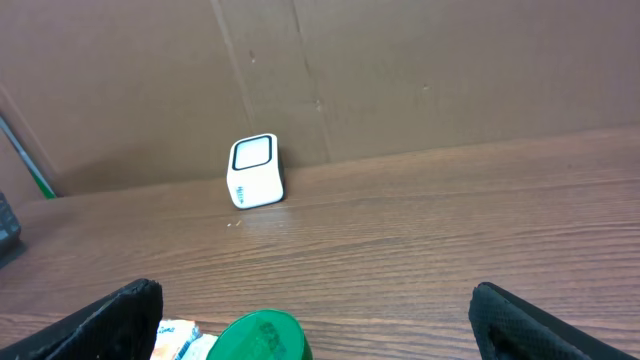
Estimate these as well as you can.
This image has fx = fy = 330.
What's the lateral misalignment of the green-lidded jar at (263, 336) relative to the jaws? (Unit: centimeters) Taken left-right from the claw, the green-lidded jar at (263, 336) is located 3.4 centimeters left.
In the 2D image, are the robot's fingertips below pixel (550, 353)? No.
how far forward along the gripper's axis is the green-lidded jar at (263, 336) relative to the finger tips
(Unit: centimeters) Depth-wise, along the approach, the green-lidded jar at (263, 336) lies in front of the fingers by 7.0 centimeters.
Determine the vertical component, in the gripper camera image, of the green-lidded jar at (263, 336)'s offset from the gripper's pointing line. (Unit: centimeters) In gripper coordinates, the vertical delta from the gripper's pointing axis to the green-lidded jar at (263, 336) is 10.2 centimeters down.
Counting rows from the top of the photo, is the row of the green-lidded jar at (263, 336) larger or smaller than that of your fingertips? The row number is larger for the green-lidded jar at (263, 336).
